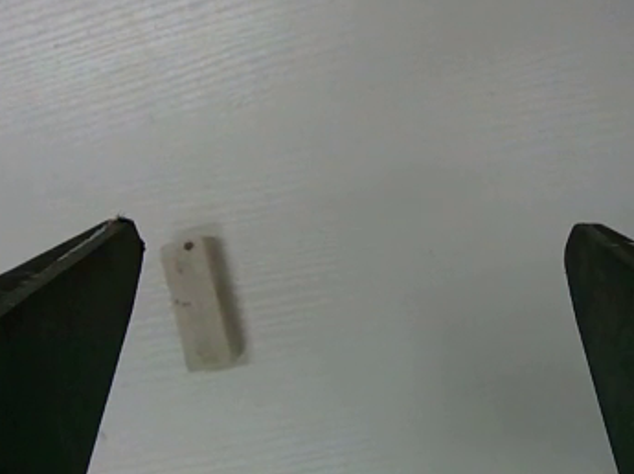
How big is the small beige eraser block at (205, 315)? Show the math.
Actual size ≈ 5.5 cm
Edge pixels: (187, 237), (218, 368)
Size in pixels = √((218 - 187)² + (368 - 237)²) = 135 px
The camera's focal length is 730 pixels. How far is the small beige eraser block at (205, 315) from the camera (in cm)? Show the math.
Depth = focal length × actual size / size in pixels = 730 × 5.5 / 135 = 29.7 cm
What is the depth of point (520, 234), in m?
0.288
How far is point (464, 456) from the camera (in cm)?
28.9
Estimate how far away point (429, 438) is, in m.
0.291
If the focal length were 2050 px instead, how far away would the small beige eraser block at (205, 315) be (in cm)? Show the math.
Depth = focal length × actual size / size in pixels = 2050 × 5.5 / 135 = 83.5 cm
